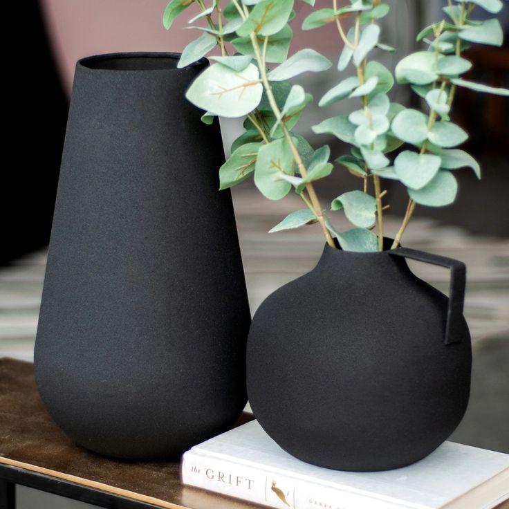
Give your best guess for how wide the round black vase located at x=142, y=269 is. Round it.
0.14 m.
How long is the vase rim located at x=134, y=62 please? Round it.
0.10 m.
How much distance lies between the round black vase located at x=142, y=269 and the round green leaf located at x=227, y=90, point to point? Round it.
0.15 m.
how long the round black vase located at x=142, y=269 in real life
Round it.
0.29 m.
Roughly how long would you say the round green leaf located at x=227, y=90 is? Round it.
0.05 m.
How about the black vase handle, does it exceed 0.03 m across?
No.
